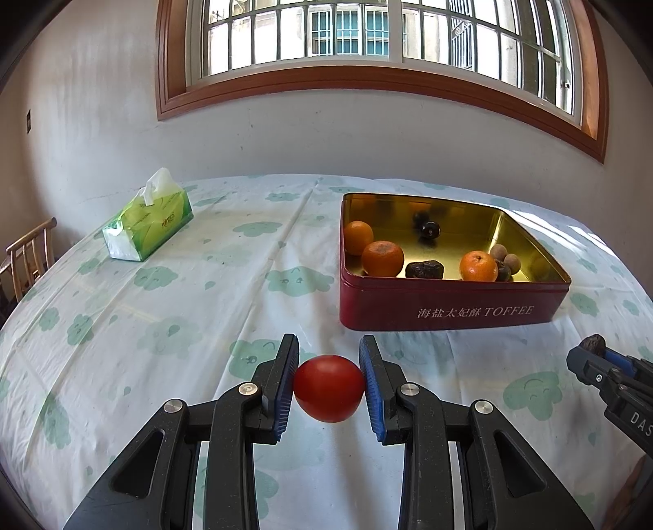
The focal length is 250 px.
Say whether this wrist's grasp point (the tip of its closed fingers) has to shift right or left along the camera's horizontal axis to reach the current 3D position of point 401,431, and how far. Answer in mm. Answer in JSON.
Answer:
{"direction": "right", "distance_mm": 23}

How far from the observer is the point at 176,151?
667mm

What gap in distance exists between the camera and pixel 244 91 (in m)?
0.530

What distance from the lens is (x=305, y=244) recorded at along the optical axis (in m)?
0.300

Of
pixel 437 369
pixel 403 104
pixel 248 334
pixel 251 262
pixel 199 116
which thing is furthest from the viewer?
pixel 199 116

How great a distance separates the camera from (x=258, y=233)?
323mm

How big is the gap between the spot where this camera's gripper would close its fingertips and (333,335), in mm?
62

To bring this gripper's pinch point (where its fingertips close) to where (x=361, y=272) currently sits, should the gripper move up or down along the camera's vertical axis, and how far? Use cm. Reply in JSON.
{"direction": "up", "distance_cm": 3.9}

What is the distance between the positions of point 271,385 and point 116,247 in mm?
355

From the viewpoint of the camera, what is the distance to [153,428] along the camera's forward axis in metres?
0.052

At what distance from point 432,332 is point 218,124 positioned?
2.537 feet

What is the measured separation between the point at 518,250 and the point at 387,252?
198 millimetres

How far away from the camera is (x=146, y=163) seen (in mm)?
699

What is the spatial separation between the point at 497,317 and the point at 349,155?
571mm

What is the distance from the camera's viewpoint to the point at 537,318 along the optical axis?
7.15 inches

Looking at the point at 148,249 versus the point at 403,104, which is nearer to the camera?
the point at 148,249

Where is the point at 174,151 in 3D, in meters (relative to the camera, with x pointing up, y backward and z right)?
(0.430, -0.665, -0.524)

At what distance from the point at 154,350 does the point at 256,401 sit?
157 mm

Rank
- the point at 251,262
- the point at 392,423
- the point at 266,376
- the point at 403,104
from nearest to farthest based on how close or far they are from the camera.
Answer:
the point at 392,423, the point at 266,376, the point at 251,262, the point at 403,104

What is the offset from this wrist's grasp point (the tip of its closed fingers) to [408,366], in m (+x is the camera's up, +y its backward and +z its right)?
(-0.030, -0.036, 0.058)

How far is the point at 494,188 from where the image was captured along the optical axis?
575 mm

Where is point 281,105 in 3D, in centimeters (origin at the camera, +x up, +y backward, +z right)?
(46.2, -55.6, -12.4)

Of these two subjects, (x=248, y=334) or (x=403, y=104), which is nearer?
(x=248, y=334)

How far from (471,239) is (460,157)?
0.389 metres

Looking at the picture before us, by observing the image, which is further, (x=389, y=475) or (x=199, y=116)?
(x=199, y=116)

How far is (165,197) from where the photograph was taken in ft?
1.007

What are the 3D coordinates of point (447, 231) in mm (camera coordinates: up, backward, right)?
(64, -326, 169)
